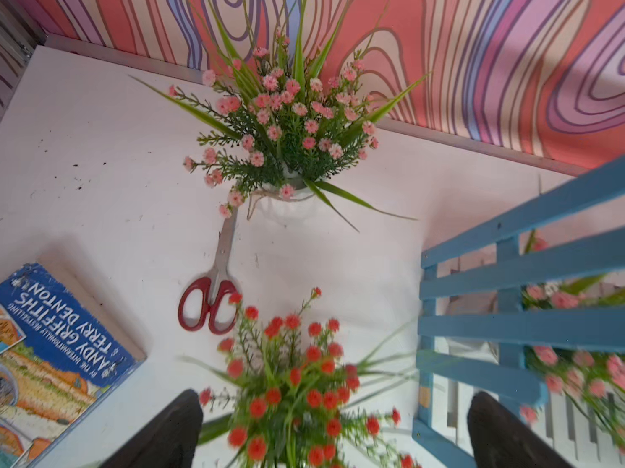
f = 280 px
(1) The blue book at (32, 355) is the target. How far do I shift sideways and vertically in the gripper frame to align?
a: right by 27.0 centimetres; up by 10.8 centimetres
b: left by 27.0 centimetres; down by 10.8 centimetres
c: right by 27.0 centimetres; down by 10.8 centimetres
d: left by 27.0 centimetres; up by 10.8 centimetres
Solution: b
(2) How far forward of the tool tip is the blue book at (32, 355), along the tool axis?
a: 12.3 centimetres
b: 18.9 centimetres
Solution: a
